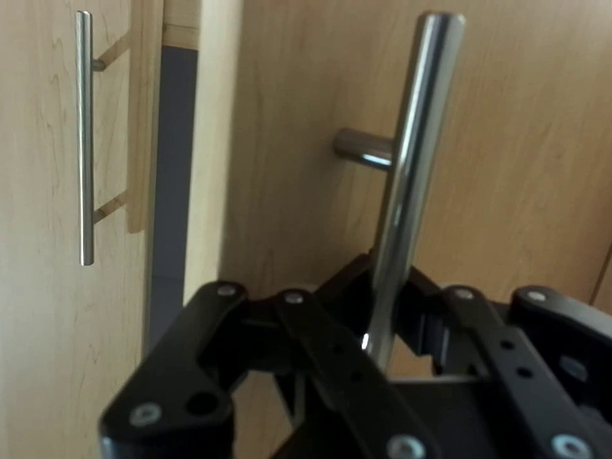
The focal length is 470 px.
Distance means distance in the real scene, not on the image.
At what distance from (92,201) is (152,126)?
0.271 feet

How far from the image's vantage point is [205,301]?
124 mm

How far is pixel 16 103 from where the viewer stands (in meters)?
0.39

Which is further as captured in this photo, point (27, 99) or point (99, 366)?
point (99, 366)

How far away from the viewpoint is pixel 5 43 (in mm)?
375

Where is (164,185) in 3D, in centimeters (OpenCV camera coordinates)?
(-13.1, -4.1, 42.7)

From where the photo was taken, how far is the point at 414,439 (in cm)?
7.1

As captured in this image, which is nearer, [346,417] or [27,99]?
[346,417]

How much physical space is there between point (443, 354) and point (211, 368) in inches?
2.37

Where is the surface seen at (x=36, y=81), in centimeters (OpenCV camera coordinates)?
(-22.7, -12.4, 38.6)

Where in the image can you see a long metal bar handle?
(422, 95)

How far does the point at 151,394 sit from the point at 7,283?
0.45 meters

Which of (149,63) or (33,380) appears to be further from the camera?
(33,380)

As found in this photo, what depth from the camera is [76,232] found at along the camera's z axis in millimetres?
433

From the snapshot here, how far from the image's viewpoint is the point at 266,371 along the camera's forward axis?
0.12 metres

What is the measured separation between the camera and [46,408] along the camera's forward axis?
1.672 ft

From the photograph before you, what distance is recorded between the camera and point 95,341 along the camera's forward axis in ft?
1.56

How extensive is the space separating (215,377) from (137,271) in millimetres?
383
